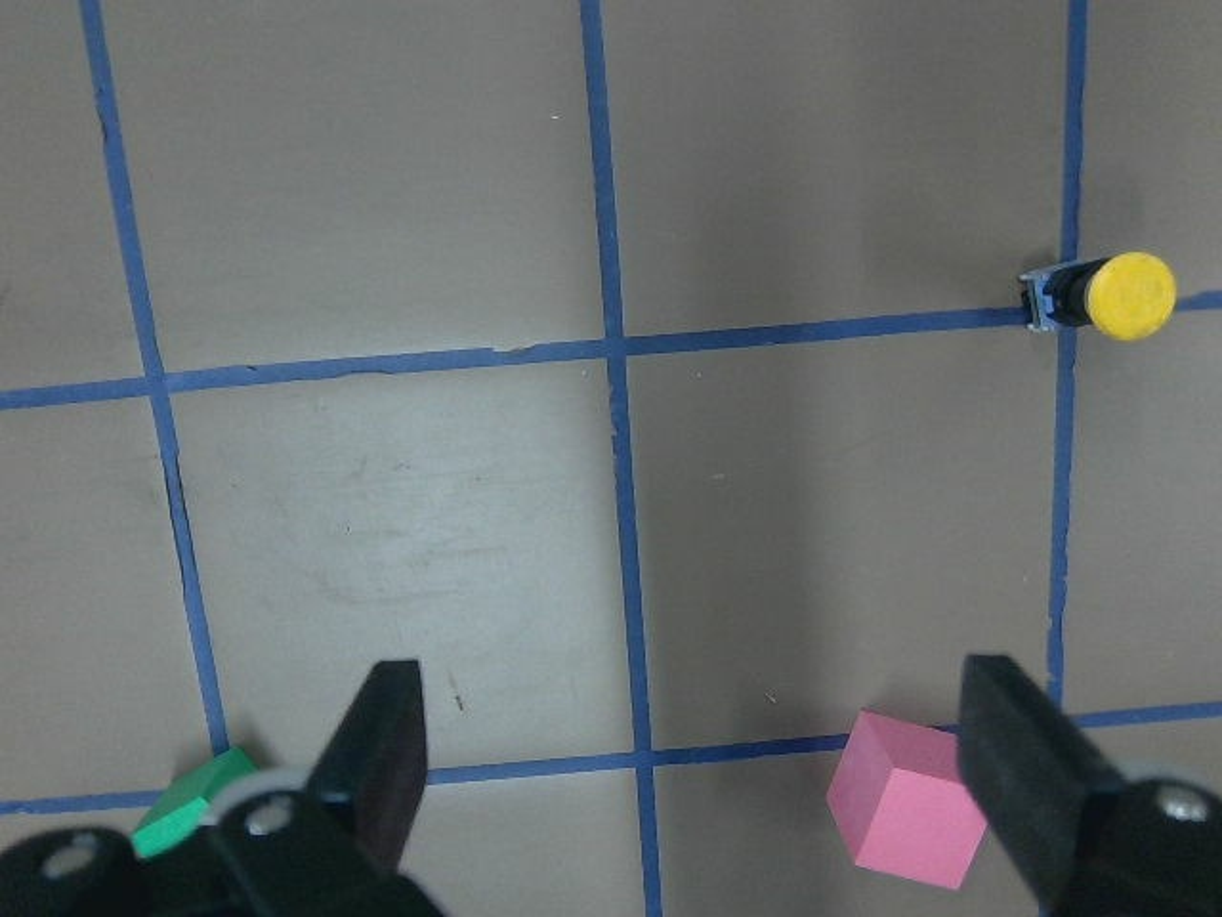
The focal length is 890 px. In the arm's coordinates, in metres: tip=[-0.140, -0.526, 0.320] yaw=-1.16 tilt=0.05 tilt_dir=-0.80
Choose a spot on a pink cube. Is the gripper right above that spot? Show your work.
Pink cube: at (909, 822)
Spot straight below the gripper: (633, 414)
Gap right in the picture ≈ 0.139 m
Gap up in the picture ≈ -0.208 m
Picture right, in the arm's axes = (cos(yaw), sin(yaw)) = (cos(-1.16), sin(-1.16)) = (0.399, -0.917)
Picture up, in the arm's axes = (-sin(yaw), cos(yaw)) = (0.917, 0.399)
Move = gap right · picture right + gap up · picture up = 0.139 · (0.399, -0.917) + (-0.208) · (0.917, 0.399) = (-0.135, -0.210) m
Goal = tip + move = (-0.140, -0.526) + (-0.135, -0.210) = (-0.275, -0.736) m
Distance to move = √((-0.135)² + (-0.210)²) = 0.250 m
Lined up (within 0.02 m)? 0.250 ≥ 0.02, so no
